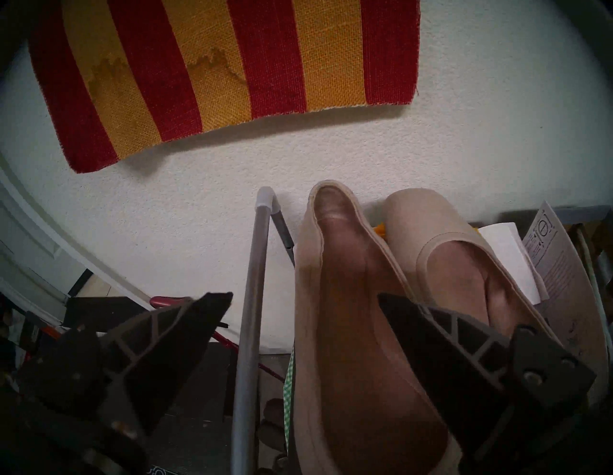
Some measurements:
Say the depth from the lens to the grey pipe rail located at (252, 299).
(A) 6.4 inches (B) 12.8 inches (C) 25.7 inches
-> (A) 6.4 inches
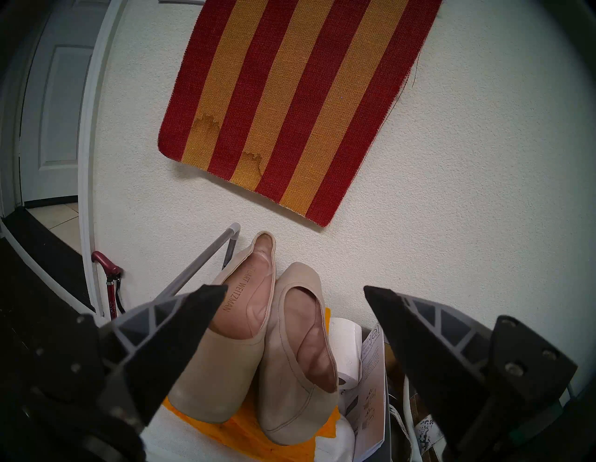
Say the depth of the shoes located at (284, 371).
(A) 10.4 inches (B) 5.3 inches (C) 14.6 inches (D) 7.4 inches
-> (D) 7.4 inches
